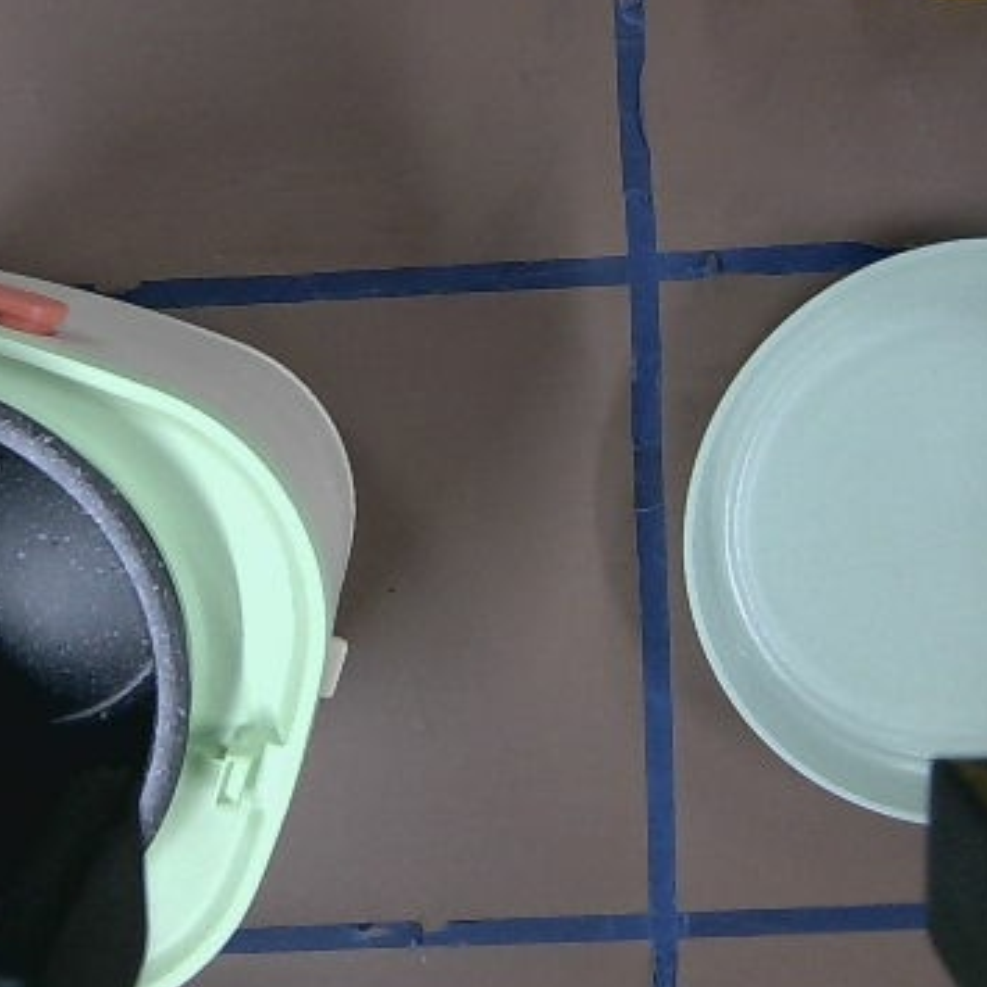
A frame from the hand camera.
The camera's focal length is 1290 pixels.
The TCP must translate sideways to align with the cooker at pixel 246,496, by 5.4 cm to the left.
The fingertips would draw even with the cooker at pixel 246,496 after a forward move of 12.6 cm.
